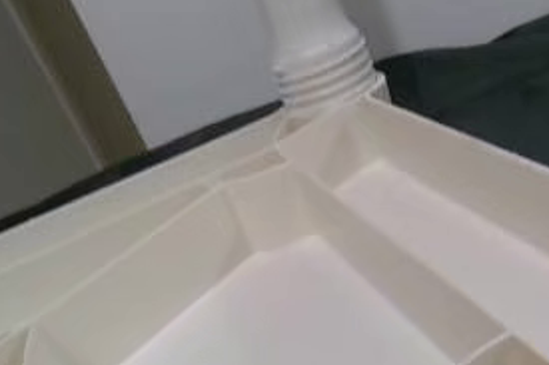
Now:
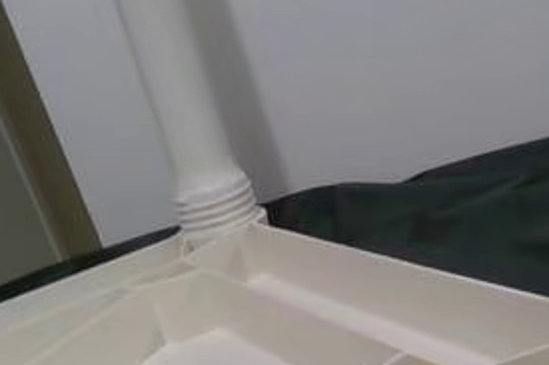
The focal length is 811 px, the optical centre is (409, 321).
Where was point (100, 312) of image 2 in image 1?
[162, 219]
